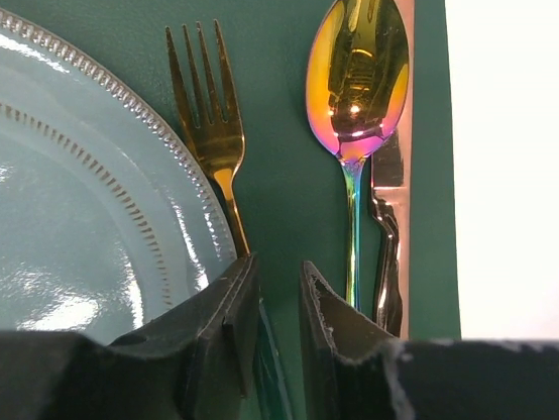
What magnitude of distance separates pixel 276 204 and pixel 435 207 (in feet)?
0.260

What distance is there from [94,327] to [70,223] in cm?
4.3

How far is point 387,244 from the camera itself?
0.603 ft

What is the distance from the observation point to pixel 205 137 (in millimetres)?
157

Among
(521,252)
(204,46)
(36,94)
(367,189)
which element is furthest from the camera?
(521,252)

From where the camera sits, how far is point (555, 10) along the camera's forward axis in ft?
0.625

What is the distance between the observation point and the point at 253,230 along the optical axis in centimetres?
17.2

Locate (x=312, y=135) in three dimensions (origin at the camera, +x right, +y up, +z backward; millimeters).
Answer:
(14, 32, -171)

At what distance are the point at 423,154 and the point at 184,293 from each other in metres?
0.124

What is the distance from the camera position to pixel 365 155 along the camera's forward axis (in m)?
0.171

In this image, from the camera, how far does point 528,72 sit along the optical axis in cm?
19.2

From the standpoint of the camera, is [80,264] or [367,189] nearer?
[80,264]

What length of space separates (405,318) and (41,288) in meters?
0.160

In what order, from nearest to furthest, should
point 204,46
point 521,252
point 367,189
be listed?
point 204,46, point 367,189, point 521,252

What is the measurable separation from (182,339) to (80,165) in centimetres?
9.5

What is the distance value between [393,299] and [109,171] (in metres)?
0.137

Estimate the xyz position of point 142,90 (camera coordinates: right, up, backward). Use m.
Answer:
(-0.052, 0.046, -0.153)

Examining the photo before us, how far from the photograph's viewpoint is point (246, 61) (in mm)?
160

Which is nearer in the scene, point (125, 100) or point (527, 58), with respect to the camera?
point (125, 100)

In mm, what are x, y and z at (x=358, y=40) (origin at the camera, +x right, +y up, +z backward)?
(28, 59, -140)

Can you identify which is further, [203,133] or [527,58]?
[527,58]

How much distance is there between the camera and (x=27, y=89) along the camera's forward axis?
0.130 m

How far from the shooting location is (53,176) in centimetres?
14.3
